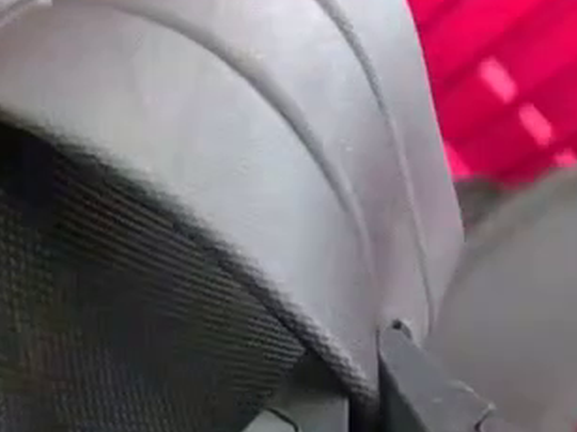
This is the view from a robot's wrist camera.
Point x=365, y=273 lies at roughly 9.7 centimetres from the camera.
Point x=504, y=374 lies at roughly 22.0 centimetres from the camera.
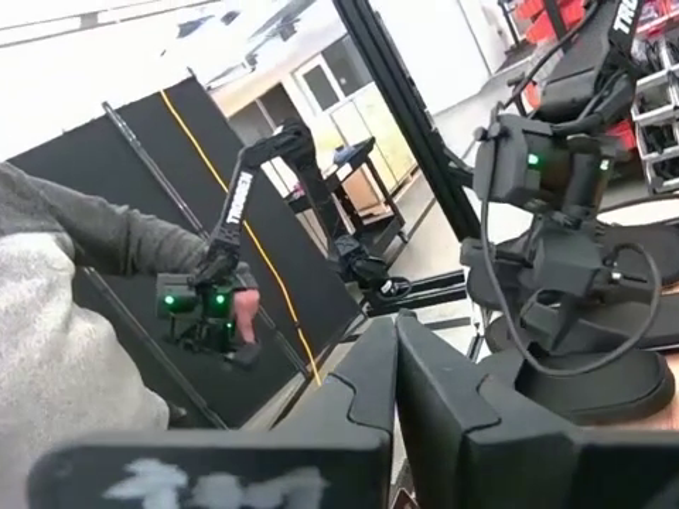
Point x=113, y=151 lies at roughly 231.8 centimetres from the camera.
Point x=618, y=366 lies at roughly 47.4 centimetres from the camera.
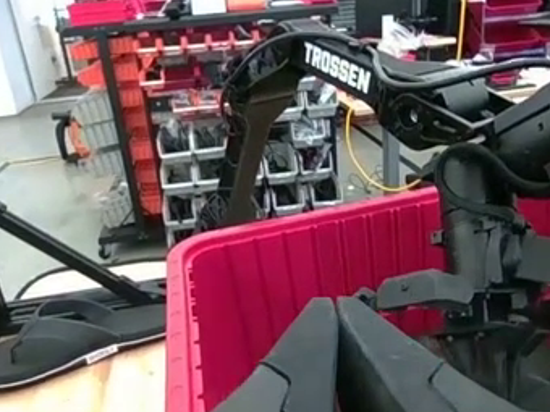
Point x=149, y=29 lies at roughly 233.3 centimetres from the camera.
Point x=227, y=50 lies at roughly 230.7 centimetres from the camera.
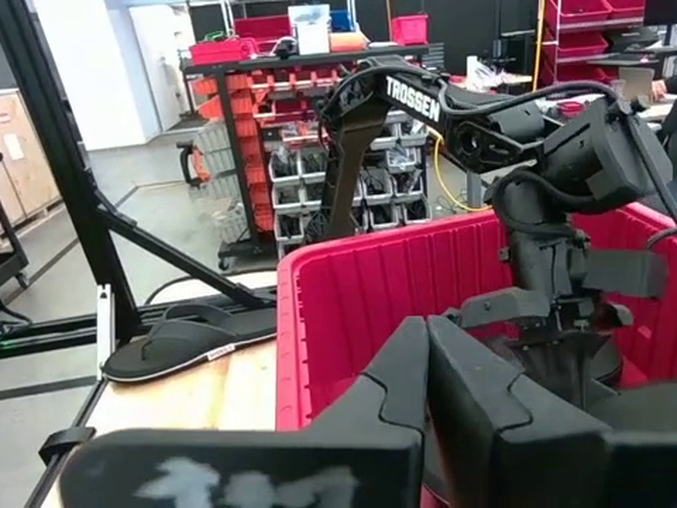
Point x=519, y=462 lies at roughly 5.0 centimetres from the camera.
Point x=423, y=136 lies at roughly 233.6 centimetres from the camera.
